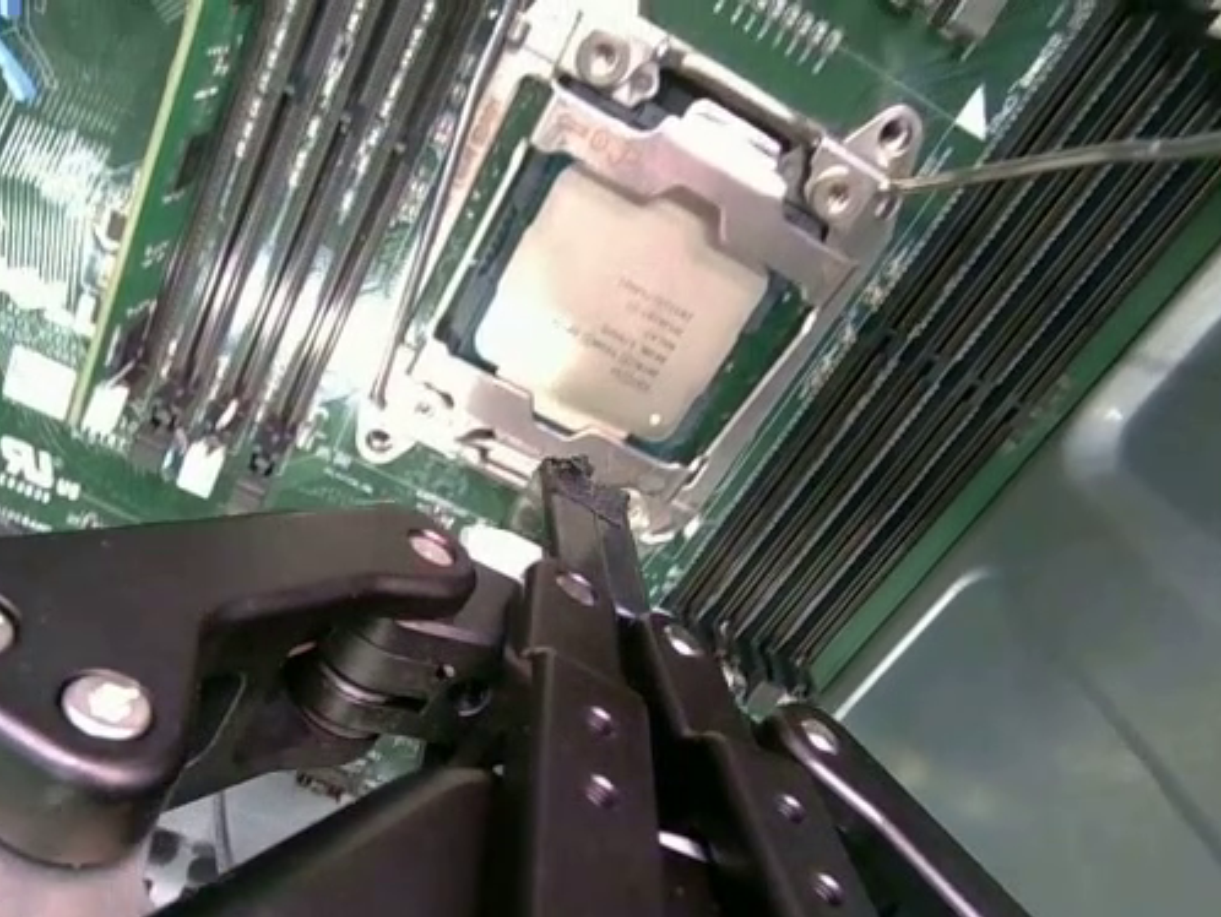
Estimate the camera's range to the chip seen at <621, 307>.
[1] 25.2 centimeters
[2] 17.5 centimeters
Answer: 2
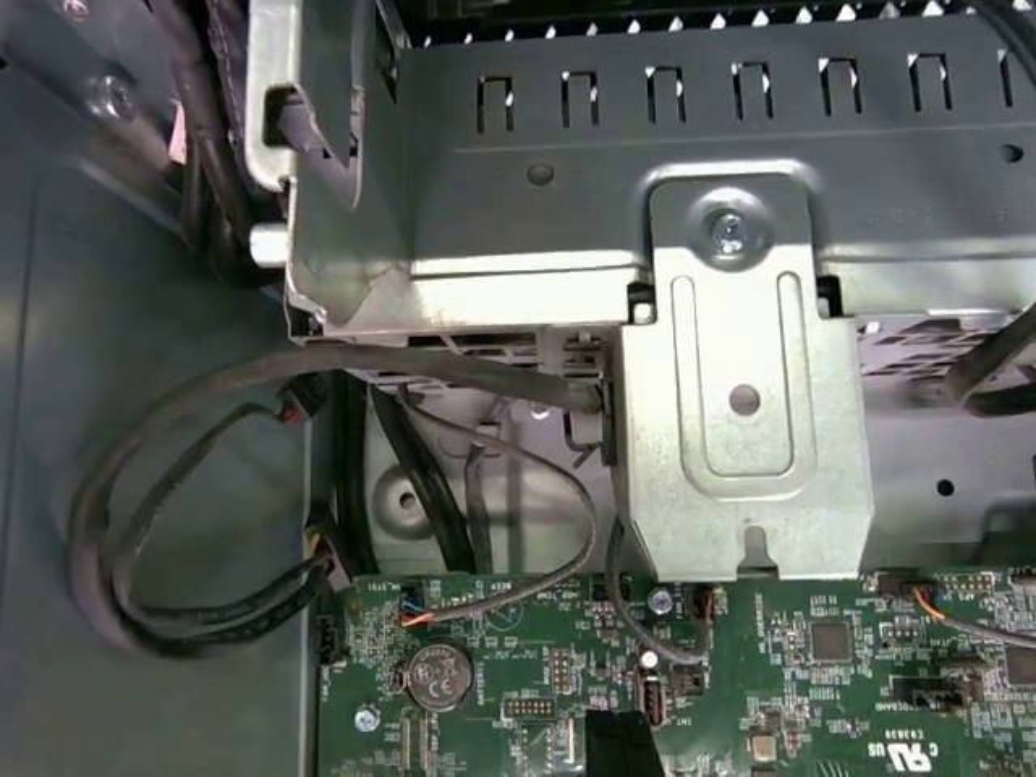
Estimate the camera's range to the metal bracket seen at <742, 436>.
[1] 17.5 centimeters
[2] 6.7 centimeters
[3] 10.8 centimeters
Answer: 3
